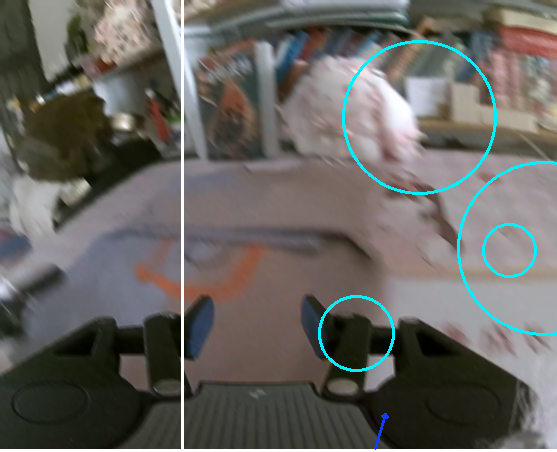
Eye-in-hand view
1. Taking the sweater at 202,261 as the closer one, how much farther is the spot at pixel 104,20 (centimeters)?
About 21.1 cm
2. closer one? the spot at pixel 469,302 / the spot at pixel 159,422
The spot at pixel 159,422
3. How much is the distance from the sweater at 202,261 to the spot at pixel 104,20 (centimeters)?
About 69.1 cm
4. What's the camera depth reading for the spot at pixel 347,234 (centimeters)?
About 27.0 cm
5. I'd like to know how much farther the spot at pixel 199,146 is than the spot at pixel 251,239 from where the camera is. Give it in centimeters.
About 34.0 cm
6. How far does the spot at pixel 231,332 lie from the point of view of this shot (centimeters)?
About 21.1 cm
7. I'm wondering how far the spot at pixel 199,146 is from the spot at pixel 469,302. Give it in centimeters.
About 61.5 cm
